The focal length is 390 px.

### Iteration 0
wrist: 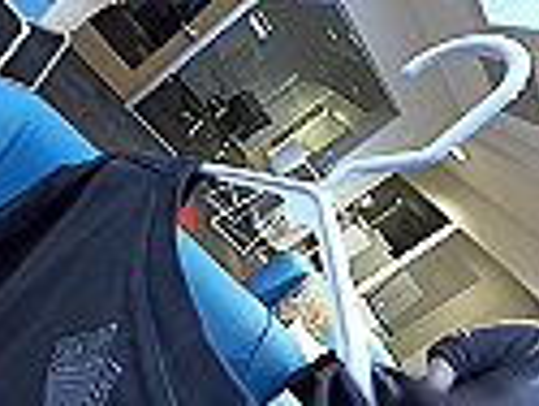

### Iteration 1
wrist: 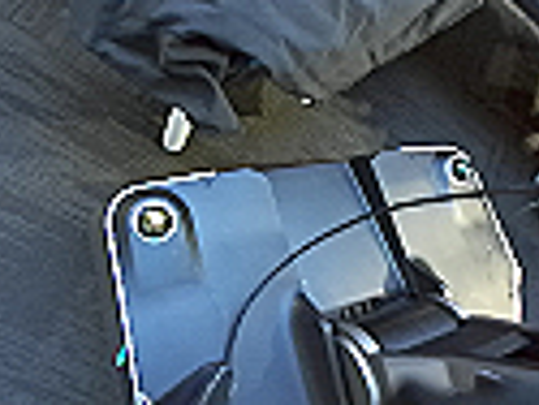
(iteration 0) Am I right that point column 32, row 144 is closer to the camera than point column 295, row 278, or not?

Yes.

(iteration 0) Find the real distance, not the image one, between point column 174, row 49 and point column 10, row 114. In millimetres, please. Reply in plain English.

Somewhere around 2914 millimetres.

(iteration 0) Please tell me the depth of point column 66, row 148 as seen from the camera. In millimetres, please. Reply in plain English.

Depth: 731 millimetres.

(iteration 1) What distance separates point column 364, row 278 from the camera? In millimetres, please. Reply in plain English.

It's about 613 millimetres away.

